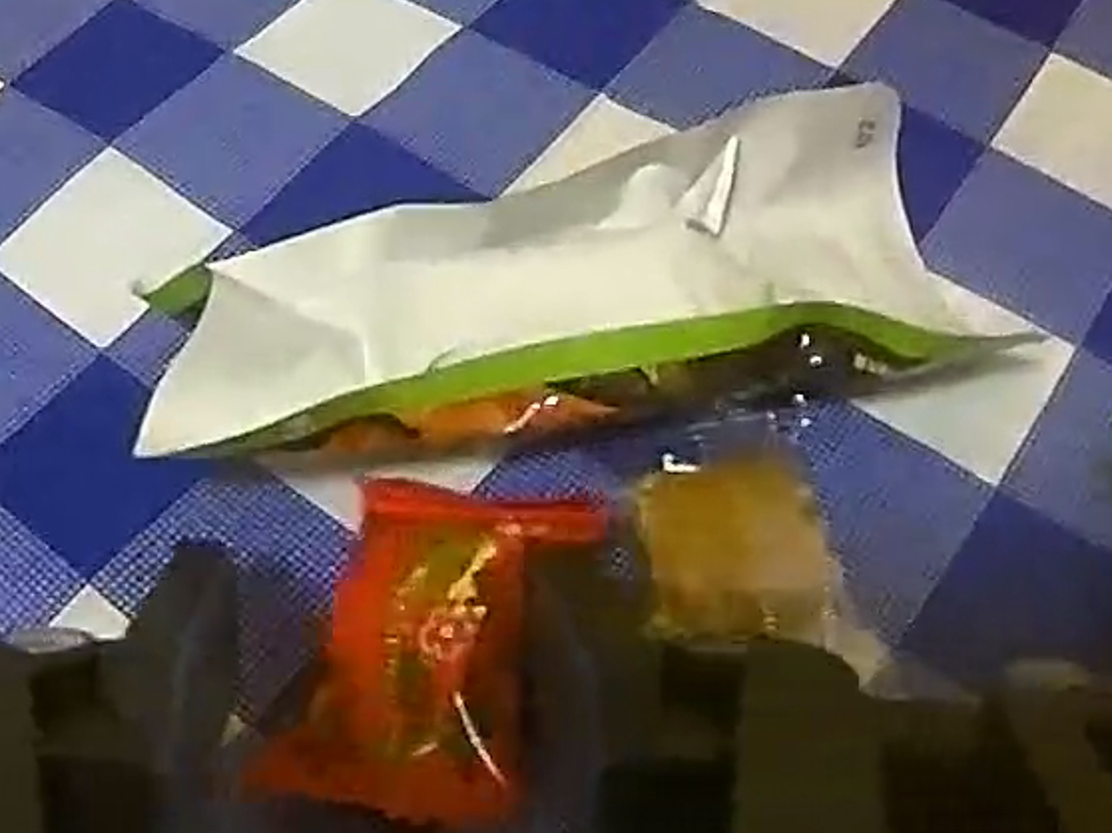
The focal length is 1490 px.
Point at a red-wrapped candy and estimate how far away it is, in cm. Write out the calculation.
Position in the image: (431, 680)
Endpoints: (373, 814), (472, 494)
Size in the image = √((472 − 373)² + (814 − 494)²) = 335 px
Physical size ≈ 3.5 cm
Distance = focal length × physical size ÷ size in the image = 1490 × 3.5 ÷ 335 = 15.6 cm
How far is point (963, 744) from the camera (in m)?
0.090
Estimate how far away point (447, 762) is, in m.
0.141
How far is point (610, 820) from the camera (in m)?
0.093
